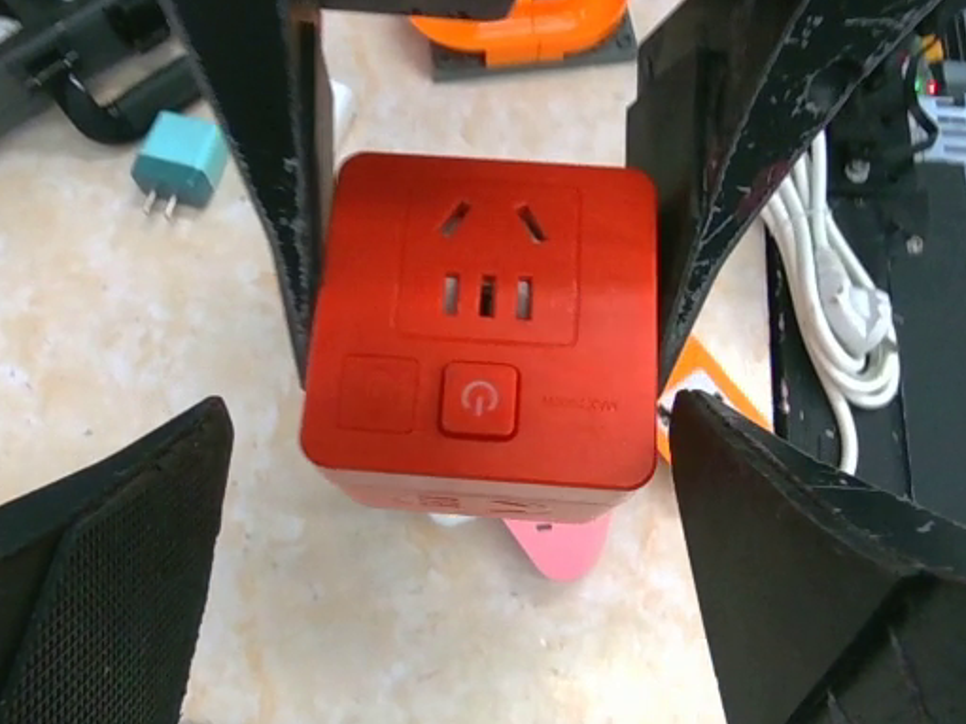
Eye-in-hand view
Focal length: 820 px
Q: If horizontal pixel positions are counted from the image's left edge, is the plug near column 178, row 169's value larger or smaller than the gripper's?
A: smaller
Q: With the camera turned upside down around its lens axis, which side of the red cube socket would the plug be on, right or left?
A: right
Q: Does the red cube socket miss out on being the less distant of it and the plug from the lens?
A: no
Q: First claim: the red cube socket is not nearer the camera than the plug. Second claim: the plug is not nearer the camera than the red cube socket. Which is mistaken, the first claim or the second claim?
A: the first claim
